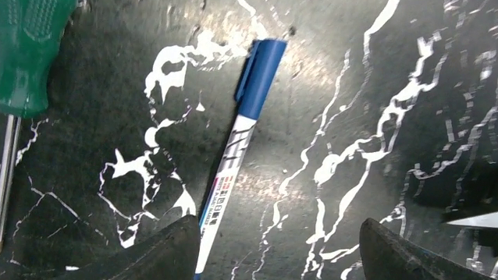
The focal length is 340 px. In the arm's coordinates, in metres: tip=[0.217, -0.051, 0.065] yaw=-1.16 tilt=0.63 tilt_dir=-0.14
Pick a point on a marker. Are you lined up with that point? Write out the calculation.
Marker: pixel (236, 149)
Going straight down, the gripper lands at: (247, 184)
Offset right in the picture ≈ -0.007 m
Offset up in the picture ≈ 0.024 m
Picture right, in the arm's axes = (cos(yaw), sin(yaw)) = (cos(-1.16), sin(-1.16)) = (0.399, -0.917)
Picture up, in the arm's axes = (-sin(yaw), cos(yaw)) = (0.917, 0.399)
Move = offset right * picture right + offset up * picture up = -0.007 * (0.399, -0.917) + 0.024 * (0.917, 0.399) = (0.019, 0.016) m
Goal = tip + move = (0.217, -0.051) + (0.019, 0.016) = (0.236, -0.035) m
Distance to move = sqrt(0.019^2 + 0.016^2) = 0.025 m
Lined up (within 0.02 m)? 0.025 >= 0.02, so no
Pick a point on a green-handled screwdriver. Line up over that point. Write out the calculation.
Green-handled screwdriver: pixel (25, 47)
Going straight down, the gripper lands at: (247, 184)
Offset right in the picture ≈ -0.088 m
Offset up in the picture ≈ 0.073 m
Picture right, in the arm's axes = (cos(yaw), sin(yaw)) = (cos(-1.16), sin(-1.16)) = (0.399, -0.917)
Picture up, in the arm's axes = (-sin(yaw), cos(yaw)) = (0.917, 0.399)
Move = offset right * picture right + offset up * picture up = -0.088 * (0.399, -0.917) + 0.073 * (0.917, 0.399) = (0.032, 0.110) m
Goal = tip + move = (0.217, -0.051) + (0.032, 0.110) = (0.249, 0.059) m
Distance to move = sqrt(0.032^2 + 0.110^2) = 0.115 m
Lined up before the move (within 0.02 m)? 0.115 >= 0.02, so no
